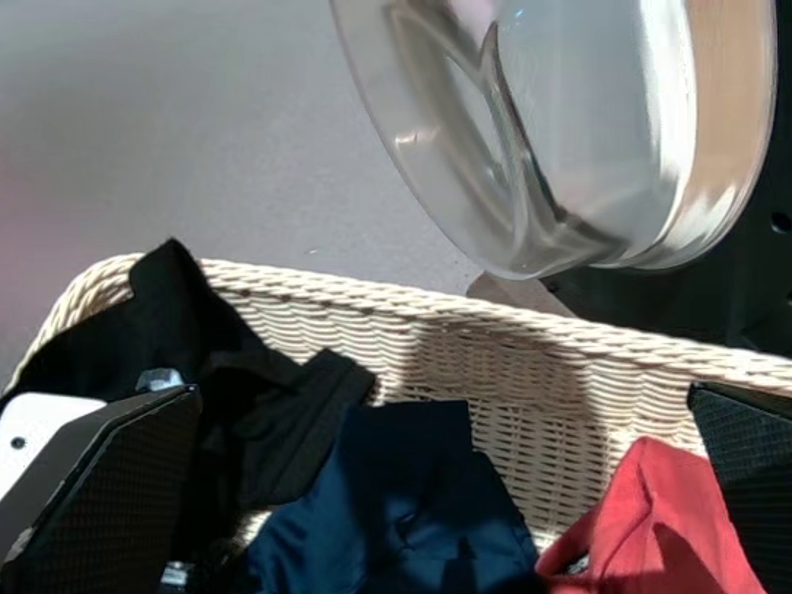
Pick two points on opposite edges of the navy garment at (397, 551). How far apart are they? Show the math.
Actual size ~ 14.0 cm
Endpoints: (247, 551), (534, 551)
Apparent size = 534 - 247 = 287 px
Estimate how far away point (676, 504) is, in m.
0.245
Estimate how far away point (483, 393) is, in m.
0.299
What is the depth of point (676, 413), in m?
0.264
